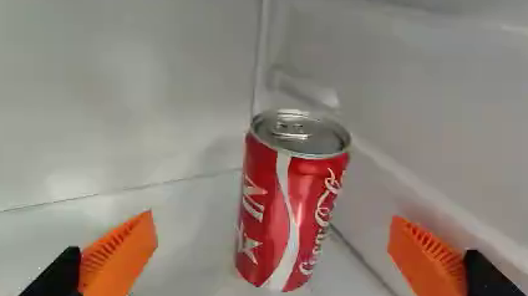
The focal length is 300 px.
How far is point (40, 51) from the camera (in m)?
0.189
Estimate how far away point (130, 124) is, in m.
0.237
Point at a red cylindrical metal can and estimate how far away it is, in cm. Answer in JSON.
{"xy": [292, 208], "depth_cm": 14.9}
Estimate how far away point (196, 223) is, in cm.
31.2
